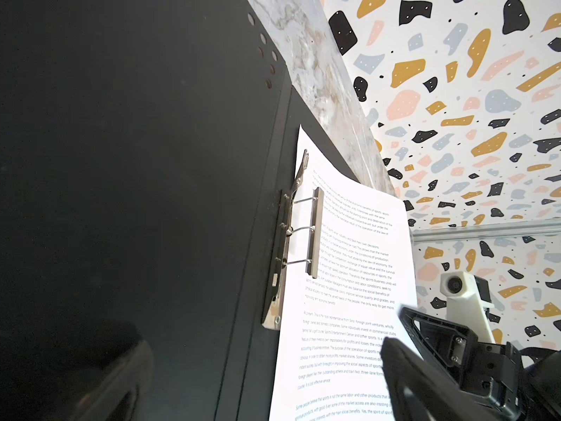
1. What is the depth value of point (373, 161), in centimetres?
Approximately 47.1 cm.
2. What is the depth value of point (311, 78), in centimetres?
Approximately 27.6 cm.
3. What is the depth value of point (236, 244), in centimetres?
Approximately 13.9 cm.
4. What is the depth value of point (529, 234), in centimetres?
Approximately 68.9 cm.
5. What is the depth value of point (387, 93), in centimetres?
Approximately 46.1 cm.
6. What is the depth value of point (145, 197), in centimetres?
Approximately 9.8 cm.
